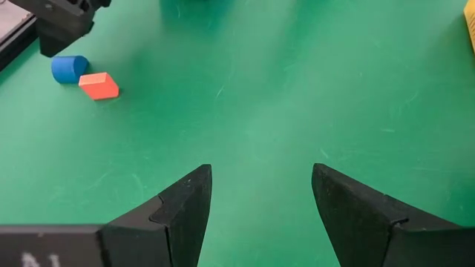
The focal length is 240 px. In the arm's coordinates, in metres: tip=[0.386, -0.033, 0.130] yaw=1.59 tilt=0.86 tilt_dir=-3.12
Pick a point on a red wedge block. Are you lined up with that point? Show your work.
Red wedge block: pixel (99, 86)
Going straight down, the gripper lands at: (250, 226)
Error right in the image ≈ -0.175 m
Error up in the image ≈ 0.149 m
Image right, in the arm's axes = (cos(yaw), sin(yaw)) = (cos(1.59), sin(1.59)) = (-0.019, 1.000)
Image up, in the arm's axes = (-sin(yaw), cos(yaw)) = (-1.000, -0.019)
Move = error right · image right + error up · image up = -0.175 · (-0.019, 1.000) + 0.149 · (-1.000, -0.019) = (-0.146, -0.178) m
Target = tip + move = (0.386, -0.033) + (-0.146, -0.178) = (0.240, -0.211) m
Distance to move = √((-0.146)² + (-0.178)²) = 0.230 m
Lined up (within 0.02 m)? 0.230 ≥ 0.02, so no
